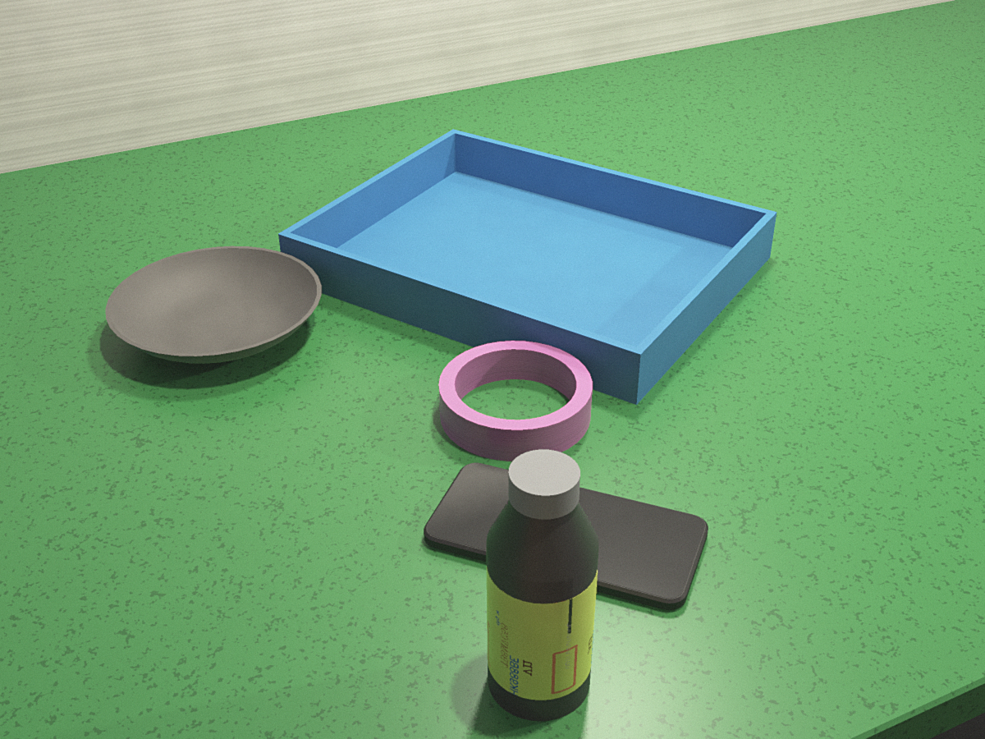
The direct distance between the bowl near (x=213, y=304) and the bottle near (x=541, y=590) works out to 17.1 in.
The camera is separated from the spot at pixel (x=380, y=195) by 36.8 in.
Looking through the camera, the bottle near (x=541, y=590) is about 19.2 in away.
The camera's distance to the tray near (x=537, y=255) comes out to 35.2 in.
